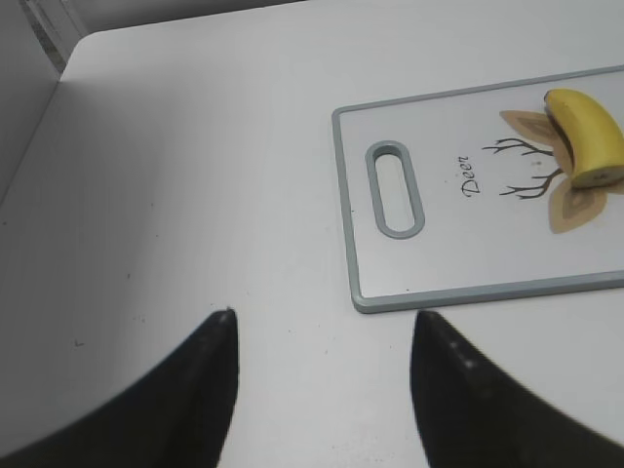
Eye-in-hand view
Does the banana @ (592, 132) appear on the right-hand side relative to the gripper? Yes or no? yes
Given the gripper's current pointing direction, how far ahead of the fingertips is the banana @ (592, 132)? around 287mm
